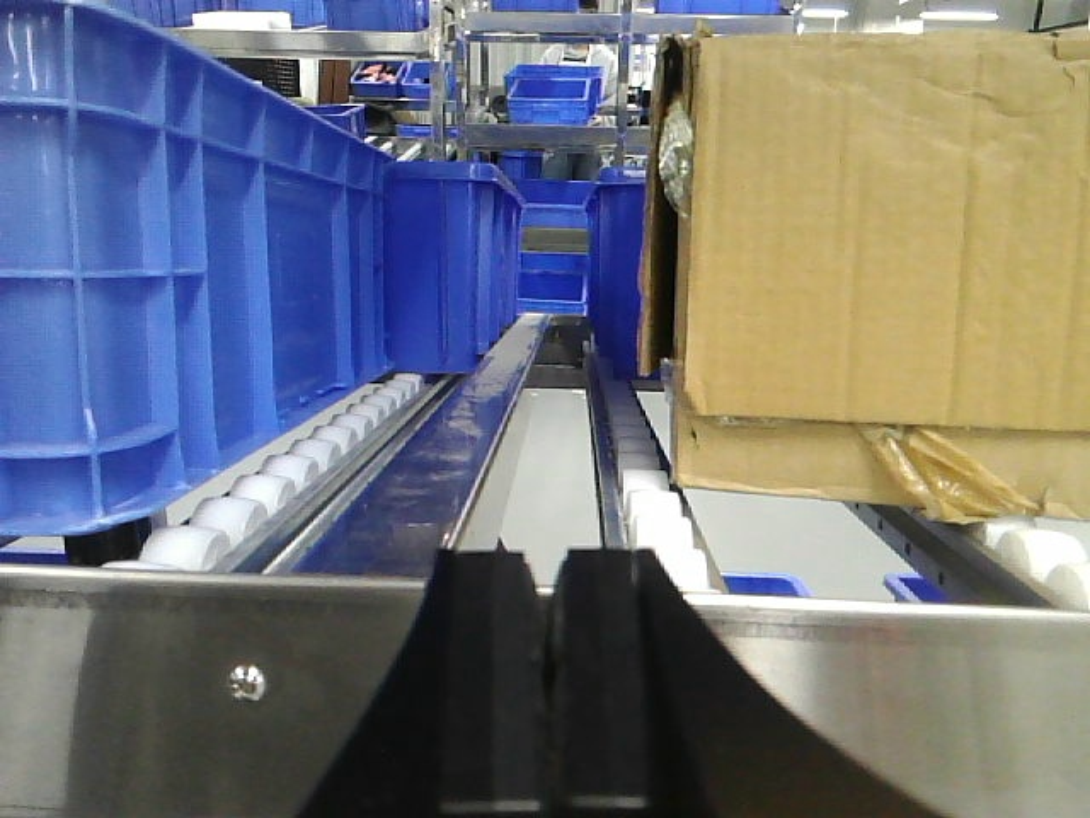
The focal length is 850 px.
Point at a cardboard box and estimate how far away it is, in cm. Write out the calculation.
Location: (869, 288)
Endpoints: (865, 36), (865, 500)
Size in the image = 500 - 36 = 464 px
Actual size ≈ 19.4 cm
Depth = focal length · actual size / size in the image = 850 · 19.4 / 464 = 35.5 cm
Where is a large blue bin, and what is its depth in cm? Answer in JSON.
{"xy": [615, 208], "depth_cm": 83.7}
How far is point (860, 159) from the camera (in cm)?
33.1
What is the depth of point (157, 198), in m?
0.294
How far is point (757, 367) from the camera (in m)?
0.356
